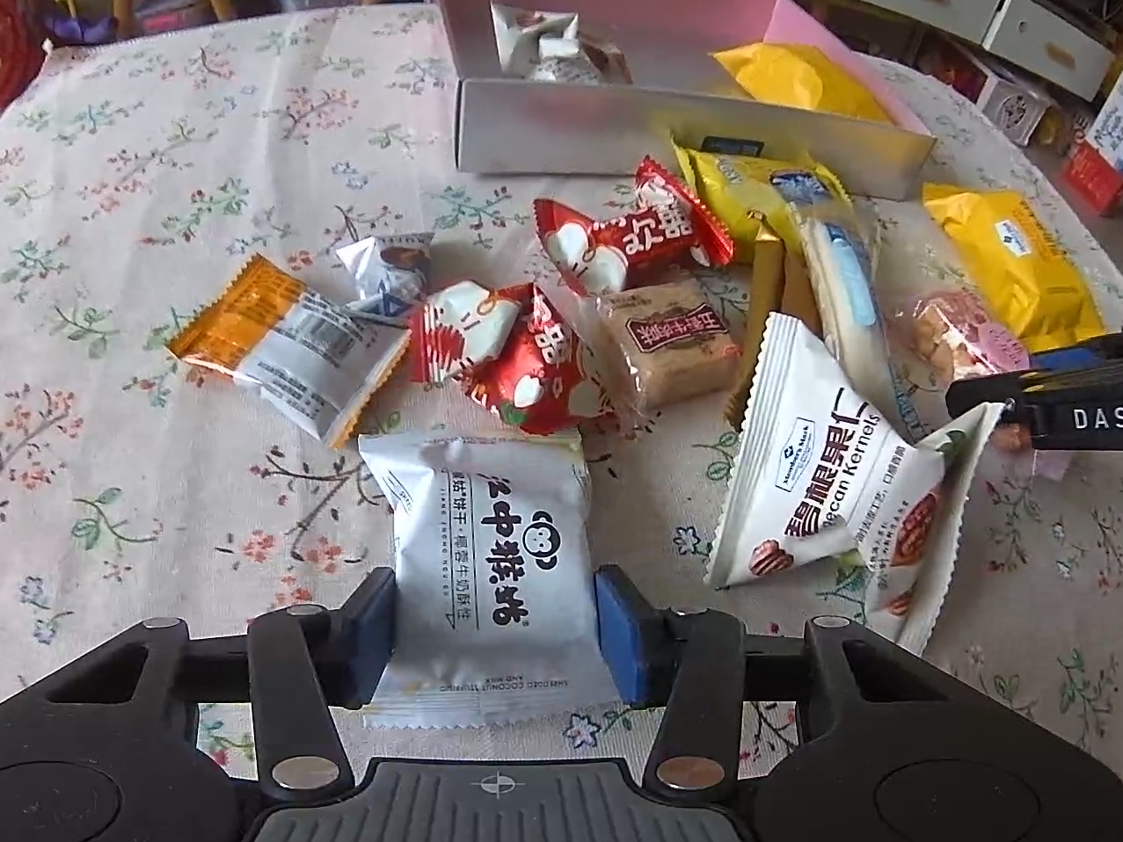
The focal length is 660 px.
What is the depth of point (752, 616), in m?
0.169
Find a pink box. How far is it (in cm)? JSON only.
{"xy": [667, 19], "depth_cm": 37.5}
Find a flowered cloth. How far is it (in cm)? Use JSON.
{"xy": [32, 488], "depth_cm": 17.3}
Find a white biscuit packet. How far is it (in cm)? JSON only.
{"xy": [497, 614], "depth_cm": 13.4}
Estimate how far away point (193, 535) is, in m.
0.171
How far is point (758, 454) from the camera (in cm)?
16.8
